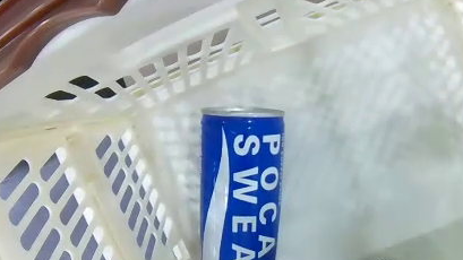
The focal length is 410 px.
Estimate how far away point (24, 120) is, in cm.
13.6
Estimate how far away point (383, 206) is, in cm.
27.9
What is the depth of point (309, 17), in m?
0.192
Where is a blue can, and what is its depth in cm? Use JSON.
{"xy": [242, 139], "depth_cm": 23.0}
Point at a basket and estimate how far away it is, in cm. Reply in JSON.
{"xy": [437, 53], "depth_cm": 24.7}
